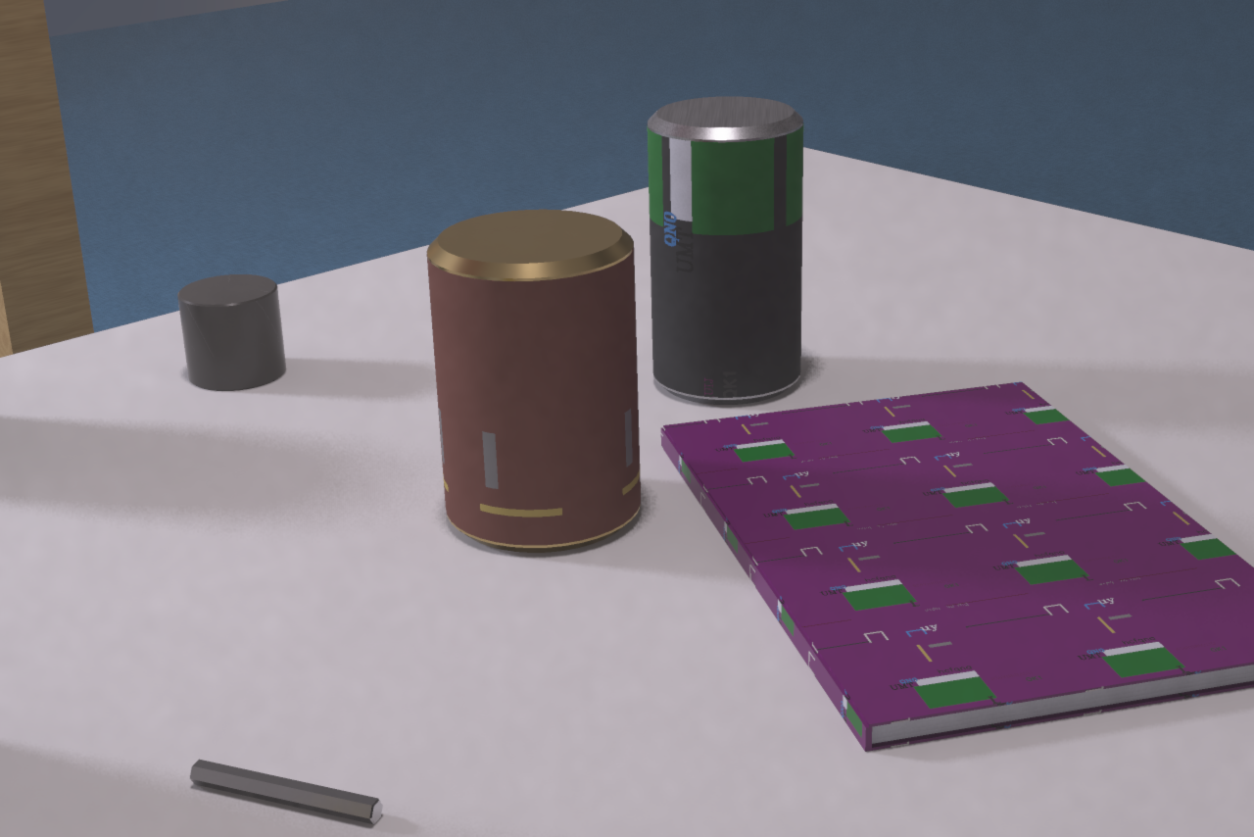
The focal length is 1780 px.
Query: Which is more close to camera, the can at pixel (726, 248) or the surface at (1042, 120)?
Result: the can at pixel (726, 248)
Query: Which is more close to camera, the cylinder at pixel (232, 332) or the surface at (832, 118)?
Result: the cylinder at pixel (232, 332)
Query: Which is more close to camera, the surface at (1168, 465) or the surface at (1166, 599)?
Result: the surface at (1166, 599)
Query: Which is more close to camera, the surface at (783, 602) or the surface at (530, 113)?
Result: the surface at (783, 602)
Query: Find the depth of the surface at (657, 205). (in millimetres)
Result: approx. 751 mm
